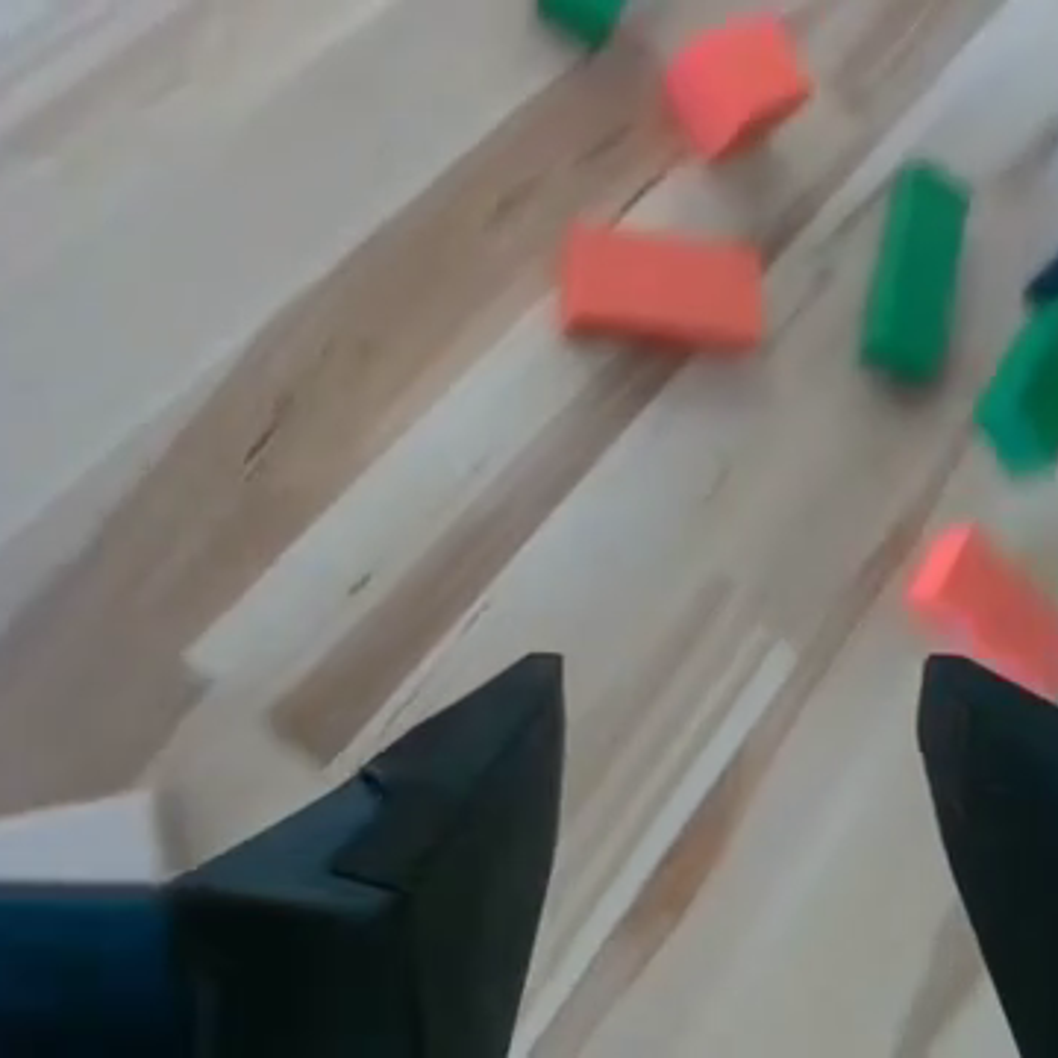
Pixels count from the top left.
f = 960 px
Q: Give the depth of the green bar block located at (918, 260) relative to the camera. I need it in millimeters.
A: 328
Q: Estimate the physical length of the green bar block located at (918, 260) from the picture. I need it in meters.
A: 0.081
